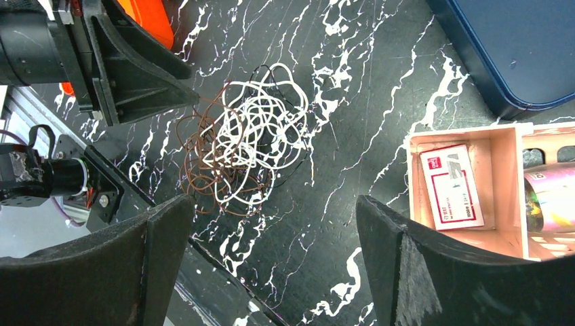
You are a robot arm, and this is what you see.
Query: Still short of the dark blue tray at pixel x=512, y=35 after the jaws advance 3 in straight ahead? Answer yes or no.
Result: Yes.
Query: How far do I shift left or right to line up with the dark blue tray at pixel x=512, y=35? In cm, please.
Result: Right: 19.7 cm.
